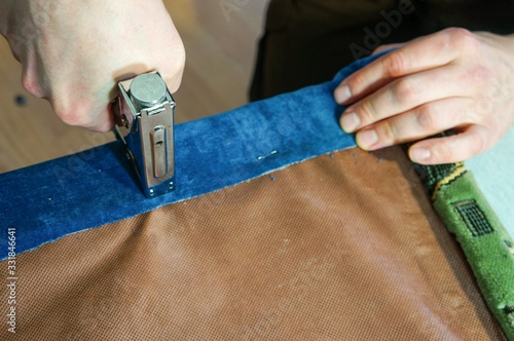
Distance of the metal stapler from the lens?
[a] 395 millimetres [b] 868 millimetres [c] 179 millimetres [d] 82 millimetres
-> [a]
